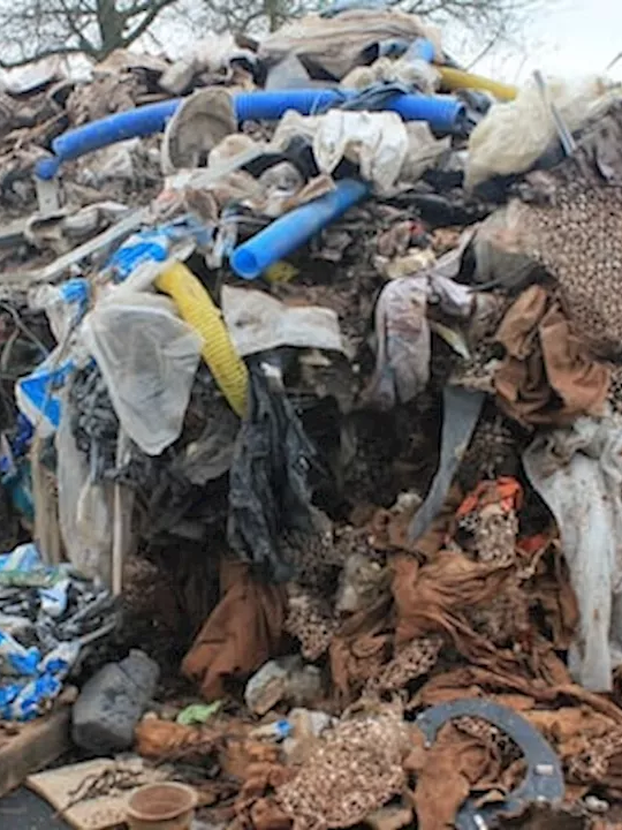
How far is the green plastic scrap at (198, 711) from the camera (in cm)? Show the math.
Opposite edges: (176, 715), (218, 711)
True span ≈ 15.9 cm
Apparent span = √((218 - 176)² + (715 - 711)²) = 42 px
Focal length ≈ 1170 px
Distance from the camera = focal length × true span / apparent span = 1170 × 15.9 / 42 = 442.9 cm
